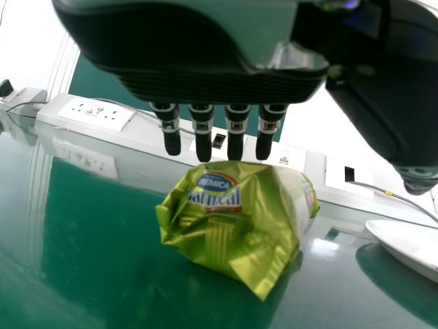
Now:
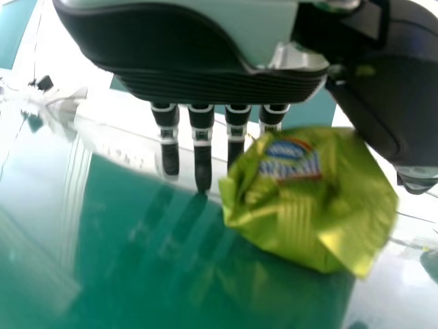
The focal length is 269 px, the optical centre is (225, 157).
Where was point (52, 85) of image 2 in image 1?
[12, 90]
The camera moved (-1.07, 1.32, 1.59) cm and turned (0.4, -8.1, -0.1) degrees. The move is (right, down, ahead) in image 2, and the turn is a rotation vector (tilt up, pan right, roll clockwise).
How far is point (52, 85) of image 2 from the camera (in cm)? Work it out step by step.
In image 1: (12, 90)
Lens distortion: too large to triangulate
Depth by eye ≈ 50.9 cm
